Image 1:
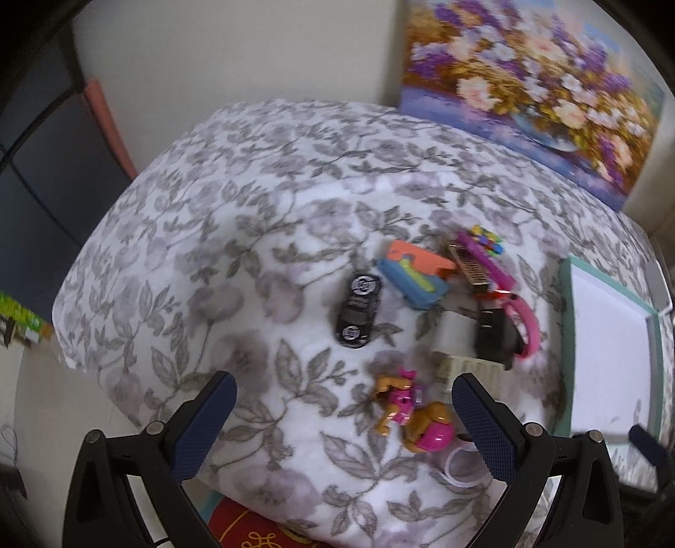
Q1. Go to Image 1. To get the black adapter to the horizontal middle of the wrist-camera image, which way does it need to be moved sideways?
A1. Left.

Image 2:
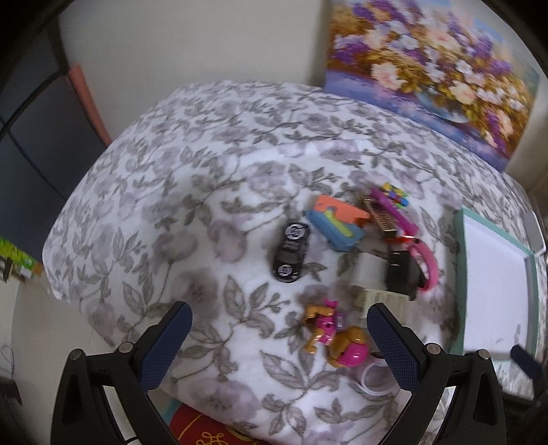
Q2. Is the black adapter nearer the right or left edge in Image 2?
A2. Right.

